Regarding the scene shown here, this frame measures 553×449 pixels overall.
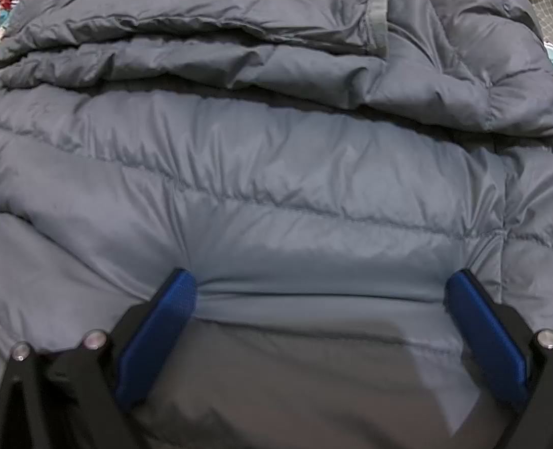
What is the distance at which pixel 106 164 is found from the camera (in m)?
0.12

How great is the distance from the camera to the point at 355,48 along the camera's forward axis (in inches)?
4.75

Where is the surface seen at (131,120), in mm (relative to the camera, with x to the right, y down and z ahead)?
(-68, -45, 126)

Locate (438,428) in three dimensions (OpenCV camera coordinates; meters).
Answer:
(0.048, 0.068, 0.075)

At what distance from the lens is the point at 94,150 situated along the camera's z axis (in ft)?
0.39

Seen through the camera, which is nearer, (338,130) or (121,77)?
(338,130)

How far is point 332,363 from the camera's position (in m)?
0.09

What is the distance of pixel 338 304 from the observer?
100 millimetres

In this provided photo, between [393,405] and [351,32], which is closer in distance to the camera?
[393,405]

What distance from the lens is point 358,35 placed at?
12.0 cm

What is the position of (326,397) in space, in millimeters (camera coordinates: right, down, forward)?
(14, 55, 87)

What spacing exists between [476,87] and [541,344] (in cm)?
10.6

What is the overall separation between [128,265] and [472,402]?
12.9 centimetres

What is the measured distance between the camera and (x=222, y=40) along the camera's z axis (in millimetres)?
128

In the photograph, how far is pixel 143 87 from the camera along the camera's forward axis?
136mm

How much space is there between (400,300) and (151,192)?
9.6 centimetres

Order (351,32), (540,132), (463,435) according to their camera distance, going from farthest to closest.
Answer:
(351,32)
(540,132)
(463,435)

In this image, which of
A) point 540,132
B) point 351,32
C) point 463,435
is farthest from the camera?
point 351,32

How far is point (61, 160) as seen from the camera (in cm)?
11.6

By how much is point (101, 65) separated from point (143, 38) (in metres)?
0.03

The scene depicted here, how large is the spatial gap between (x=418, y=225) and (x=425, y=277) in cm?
1.8

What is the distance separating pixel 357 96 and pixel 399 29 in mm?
76
